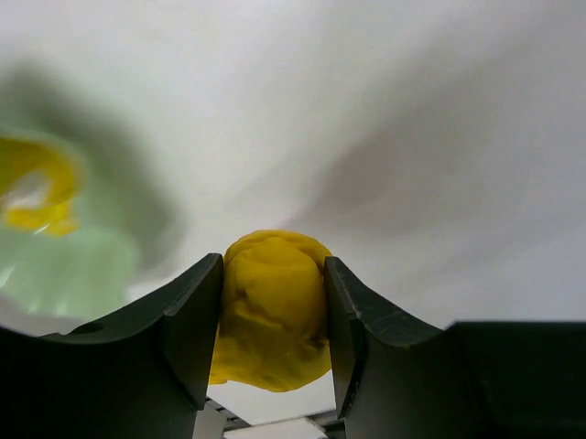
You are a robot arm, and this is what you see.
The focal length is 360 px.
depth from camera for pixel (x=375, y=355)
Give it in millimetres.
58 millimetres.
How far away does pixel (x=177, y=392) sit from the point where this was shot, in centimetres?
9.0 centimetres.
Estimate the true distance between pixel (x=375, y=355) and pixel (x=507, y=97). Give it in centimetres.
18.6 centimetres.
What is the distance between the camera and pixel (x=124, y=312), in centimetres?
8.7 centimetres.
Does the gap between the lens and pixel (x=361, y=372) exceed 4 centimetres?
Yes.
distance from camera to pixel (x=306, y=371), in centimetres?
12.7 centimetres.
